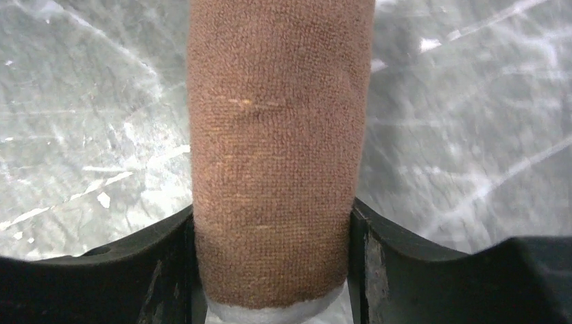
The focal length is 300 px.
Depth-wise, the surface at column 131, row 77 exceeds the surface at column 482, row 176 by 2.7 cm.
Measured from the camera, the surface at column 134, row 161 is 17.4 cm away.
From the viewpoint of this photo, the surface at column 387, row 313 is 7.4 cm away.
In the depth comparison of the surface at column 19, row 203 and the surface at column 316, row 78, the closer one is the surface at column 316, row 78.
Taking depth into account, the surface at column 387, row 313 and the surface at column 131, row 77 are 17.6 cm apart.
The Euclidean distance from the surface at column 134, row 161 to the surface at column 474, row 241 measures 19.0 cm.
